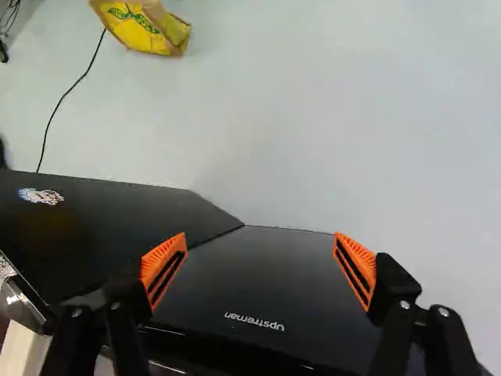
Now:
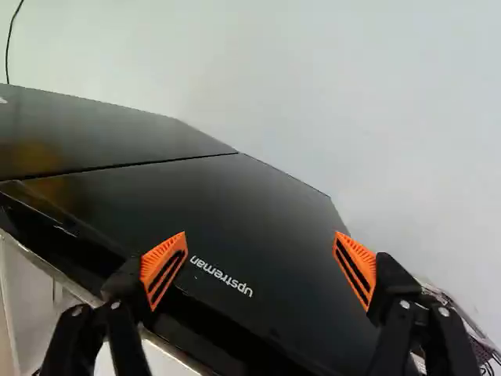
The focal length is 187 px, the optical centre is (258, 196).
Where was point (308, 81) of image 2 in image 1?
[306, 169]
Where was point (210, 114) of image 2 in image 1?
[221, 189]
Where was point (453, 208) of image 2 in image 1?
[451, 291]
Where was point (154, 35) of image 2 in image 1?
[183, 126]
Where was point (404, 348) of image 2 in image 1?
on the gripper
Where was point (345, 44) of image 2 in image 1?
[336, 144]
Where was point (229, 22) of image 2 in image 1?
[244, 122]
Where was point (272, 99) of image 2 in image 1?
[276, 181]
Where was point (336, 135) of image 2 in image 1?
[333, 215]
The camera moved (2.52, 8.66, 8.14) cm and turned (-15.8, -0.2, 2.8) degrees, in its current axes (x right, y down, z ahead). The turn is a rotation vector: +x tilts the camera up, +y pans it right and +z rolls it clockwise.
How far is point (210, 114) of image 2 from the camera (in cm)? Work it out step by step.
Same point in image 1: (221, 189)
Lens distortion: small
Without the rotation = (221, 189) rotated by (15.8, 0.2, -2.8) degrees = (218, 137)
Shift in y = 137 - 114 = 23 px
Pixels from centre = 137 - 196 = -59 px
Depth = (focal length * move down - pixels from centre * move ahead) / shift = (187 * 8.66 - (-59) * 8.14) / 23 = (1619.42 - (-480.26)) / 23 = 2099.68 / 23 = 91.3 cm
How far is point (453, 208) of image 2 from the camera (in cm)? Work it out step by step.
Same point in image 1: (451, 291)
Lens distortion: too large to triangulate
Estimated depth ~ 76.5 cm
